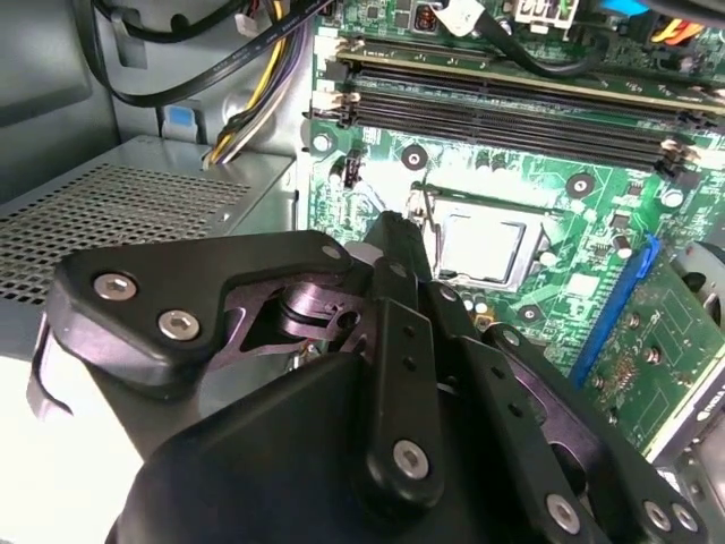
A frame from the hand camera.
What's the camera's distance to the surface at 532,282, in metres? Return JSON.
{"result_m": 0.232}
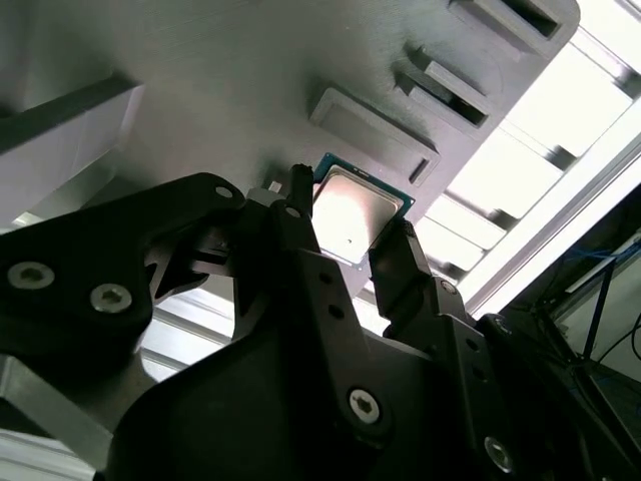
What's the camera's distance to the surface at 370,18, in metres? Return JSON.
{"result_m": 0.154}
